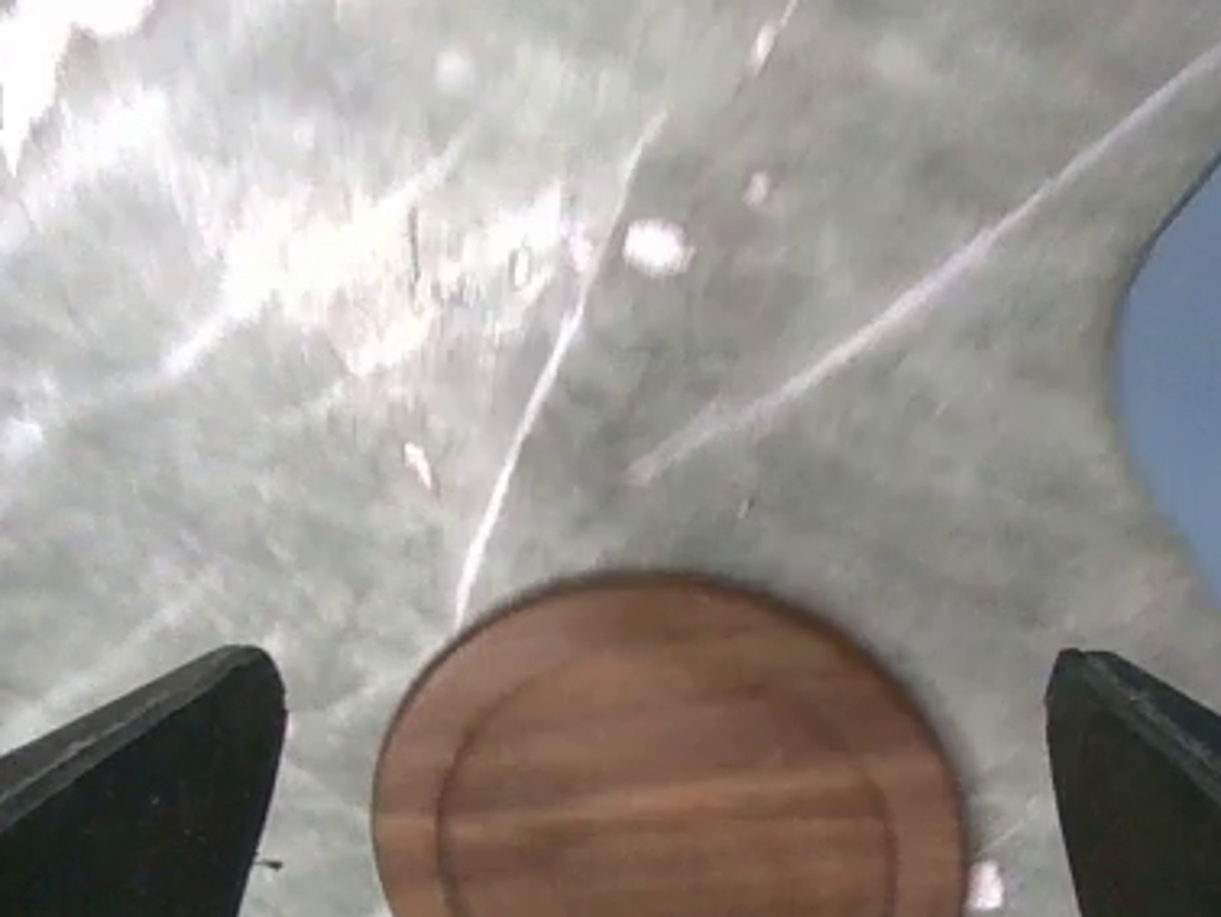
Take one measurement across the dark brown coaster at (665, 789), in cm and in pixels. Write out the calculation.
Physical size ≈ 8.9 cm
Opposite edges: (377, 834), (963, 834)
Size in the image = 963 − 377 = 586 px
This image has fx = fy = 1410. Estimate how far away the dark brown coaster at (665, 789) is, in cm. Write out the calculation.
Distance from the camera = focal length × physical size ÷ size in the image = 1410 × 8.9 ÷ 586 = 21.4 cm
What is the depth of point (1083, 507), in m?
0.190
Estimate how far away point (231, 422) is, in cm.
20.1
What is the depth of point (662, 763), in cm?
20.8
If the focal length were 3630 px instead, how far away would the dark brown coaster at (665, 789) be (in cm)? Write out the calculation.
Distance from the camera = focal length × physical size ÷ size in the image = 3630 × 8.9 ÷ 586 = 55.1 cm
